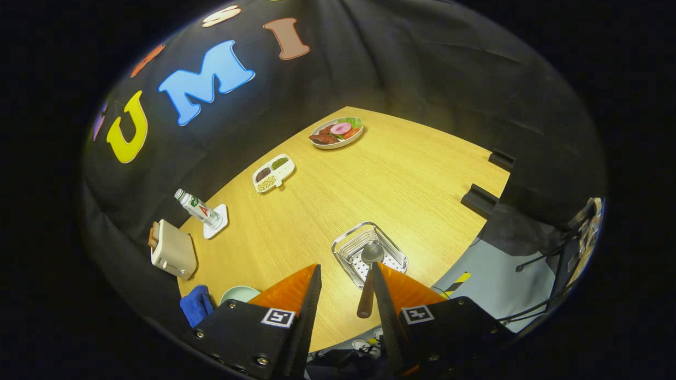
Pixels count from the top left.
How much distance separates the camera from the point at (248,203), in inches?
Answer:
The depth is 21.3in.
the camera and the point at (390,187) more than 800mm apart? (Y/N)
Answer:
N.
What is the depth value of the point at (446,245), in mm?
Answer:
I'd estimate 258mm.
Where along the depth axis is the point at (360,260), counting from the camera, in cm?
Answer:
I'd say 28.7cm.
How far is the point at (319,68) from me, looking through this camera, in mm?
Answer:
Depth: 665mm.
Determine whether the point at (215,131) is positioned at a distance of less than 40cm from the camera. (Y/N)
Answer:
N.
